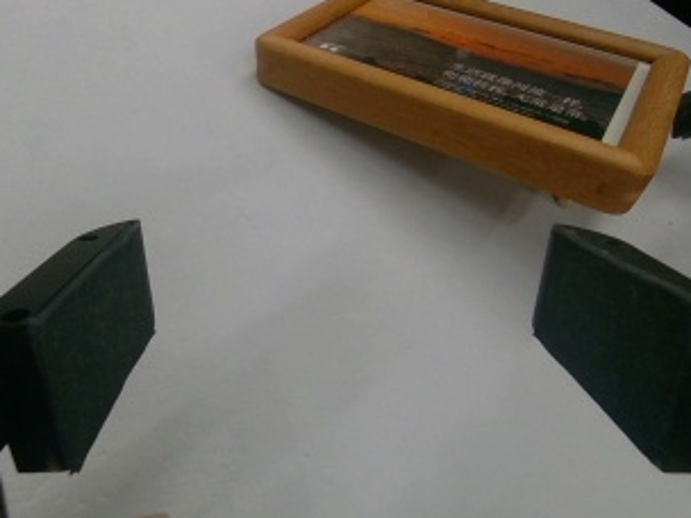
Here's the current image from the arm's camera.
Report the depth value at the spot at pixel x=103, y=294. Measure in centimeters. Roughly 8.1 cm from the viewpoint.
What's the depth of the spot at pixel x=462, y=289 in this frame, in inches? About 7.9 in from the camera.
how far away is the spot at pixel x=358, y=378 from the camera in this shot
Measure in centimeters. Roughly 16.3 cm from the viewpoint.
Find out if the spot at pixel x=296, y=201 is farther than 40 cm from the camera no
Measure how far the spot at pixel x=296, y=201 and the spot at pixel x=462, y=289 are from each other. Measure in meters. That's roughly 0.075 m.
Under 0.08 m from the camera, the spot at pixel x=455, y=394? no
